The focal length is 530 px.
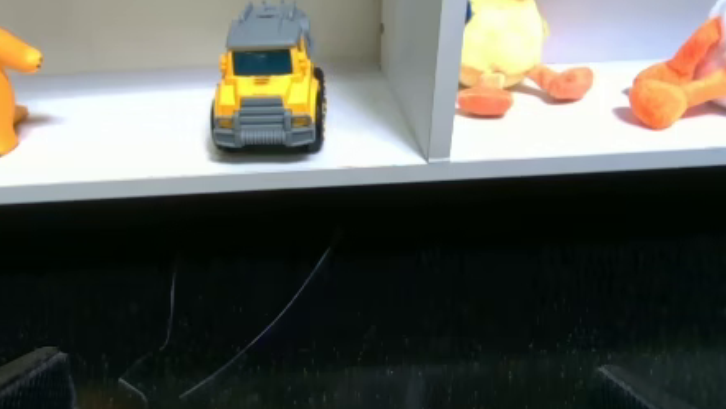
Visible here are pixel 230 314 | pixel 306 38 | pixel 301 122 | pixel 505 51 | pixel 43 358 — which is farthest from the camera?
pixel 505 51

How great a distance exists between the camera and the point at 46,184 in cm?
27.7

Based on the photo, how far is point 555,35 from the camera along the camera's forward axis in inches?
17.58

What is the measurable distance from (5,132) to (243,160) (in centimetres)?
15.3

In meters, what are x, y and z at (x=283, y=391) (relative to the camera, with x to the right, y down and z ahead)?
(-0.043, 0.100, 0.278)

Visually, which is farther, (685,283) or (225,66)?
(685,283)

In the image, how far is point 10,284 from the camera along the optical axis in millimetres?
343

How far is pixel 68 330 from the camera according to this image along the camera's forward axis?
1.012ft

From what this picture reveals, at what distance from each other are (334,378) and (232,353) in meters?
0.061

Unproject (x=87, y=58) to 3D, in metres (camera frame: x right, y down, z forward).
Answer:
(-0.234, -0.125, 0.432)

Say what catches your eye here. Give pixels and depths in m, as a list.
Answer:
- white shelf [114,161]: 0.298 m

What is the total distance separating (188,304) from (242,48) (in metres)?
0.166

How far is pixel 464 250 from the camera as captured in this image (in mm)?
393

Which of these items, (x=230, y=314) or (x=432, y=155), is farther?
(x=230, y=314)

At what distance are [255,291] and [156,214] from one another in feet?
0.441

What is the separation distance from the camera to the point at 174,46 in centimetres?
43.8

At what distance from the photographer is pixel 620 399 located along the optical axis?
0.091 metres

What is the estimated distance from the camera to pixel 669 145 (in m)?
0.319
